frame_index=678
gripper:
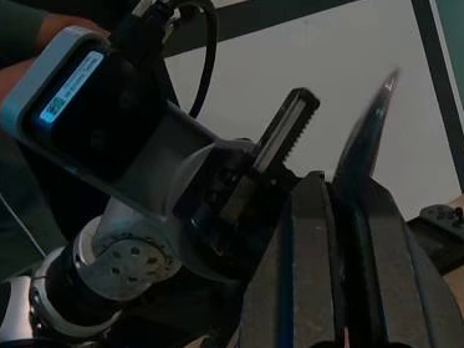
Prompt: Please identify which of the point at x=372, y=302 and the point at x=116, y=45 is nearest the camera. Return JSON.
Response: {"value": "point at x=372, y=302"}

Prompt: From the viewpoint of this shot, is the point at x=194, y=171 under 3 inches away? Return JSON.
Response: {"value": false}

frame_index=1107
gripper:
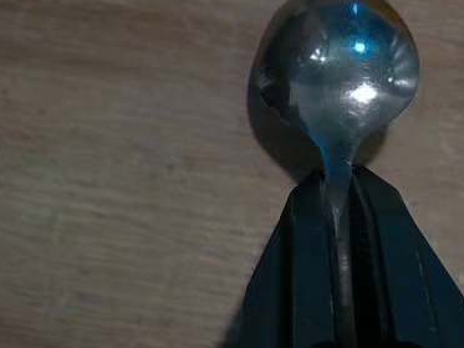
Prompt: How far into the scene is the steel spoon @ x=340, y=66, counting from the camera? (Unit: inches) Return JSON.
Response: {"value_in": 4.0}

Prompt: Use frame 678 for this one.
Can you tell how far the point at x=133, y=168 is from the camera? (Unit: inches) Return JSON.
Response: {"value_in": 8.5}

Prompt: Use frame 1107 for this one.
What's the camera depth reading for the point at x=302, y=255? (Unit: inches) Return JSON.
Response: {"value_in": 3.1}

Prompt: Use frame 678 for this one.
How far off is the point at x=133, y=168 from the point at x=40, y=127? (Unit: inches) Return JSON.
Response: {"value_in": 1.7}

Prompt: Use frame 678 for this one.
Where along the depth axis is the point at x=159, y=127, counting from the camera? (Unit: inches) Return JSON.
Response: {"value_in": 8.5}

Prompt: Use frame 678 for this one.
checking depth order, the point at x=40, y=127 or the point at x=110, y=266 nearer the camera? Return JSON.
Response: {"value": "point at x=40, y=127"}

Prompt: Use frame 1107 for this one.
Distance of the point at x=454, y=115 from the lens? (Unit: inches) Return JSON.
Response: {"value_in": 4.7}

